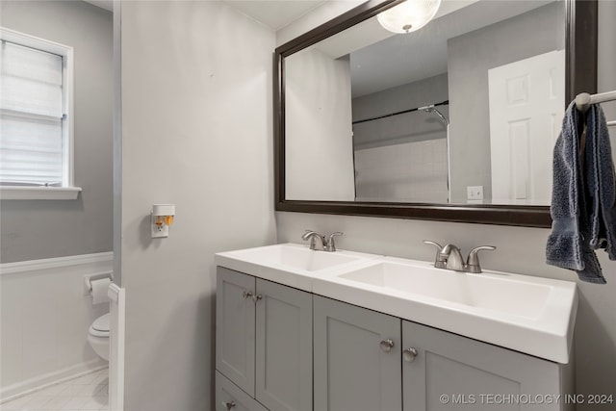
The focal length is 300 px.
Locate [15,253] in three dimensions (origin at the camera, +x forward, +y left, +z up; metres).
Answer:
(1.93, 1.86, -0.31)

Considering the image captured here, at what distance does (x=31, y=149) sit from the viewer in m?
2.07

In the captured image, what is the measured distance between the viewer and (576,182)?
66 cm

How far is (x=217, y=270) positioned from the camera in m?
1.48

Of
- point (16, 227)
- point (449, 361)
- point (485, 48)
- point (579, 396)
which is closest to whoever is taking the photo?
point (449, 361)

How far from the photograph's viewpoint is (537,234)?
3.36ft

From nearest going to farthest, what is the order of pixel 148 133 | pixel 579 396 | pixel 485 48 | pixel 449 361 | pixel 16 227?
pixel 449 361 → pixel 579 396 → pixel 485 48 → pixel 148 133 → pixel 16 227

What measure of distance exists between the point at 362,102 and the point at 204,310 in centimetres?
136

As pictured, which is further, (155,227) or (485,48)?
(155,227)

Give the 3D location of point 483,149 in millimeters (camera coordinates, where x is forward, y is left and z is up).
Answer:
(1156, -671, 213)

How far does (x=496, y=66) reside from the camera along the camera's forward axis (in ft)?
3.68

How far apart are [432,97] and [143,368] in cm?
176

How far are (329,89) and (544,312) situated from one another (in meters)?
1.39

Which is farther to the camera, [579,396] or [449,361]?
[579,396]

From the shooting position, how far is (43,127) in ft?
6.93

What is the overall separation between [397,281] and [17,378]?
7.95 ft

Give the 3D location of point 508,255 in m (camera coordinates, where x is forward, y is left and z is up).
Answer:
(1.09, -0.72, -0.18)

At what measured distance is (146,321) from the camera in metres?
1.40

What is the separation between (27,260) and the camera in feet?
6.46

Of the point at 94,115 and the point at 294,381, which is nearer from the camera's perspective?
the point at 294,381

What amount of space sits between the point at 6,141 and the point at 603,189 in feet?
9.66

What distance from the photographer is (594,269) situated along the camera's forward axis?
2.20 ft

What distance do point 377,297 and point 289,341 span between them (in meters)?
0.44
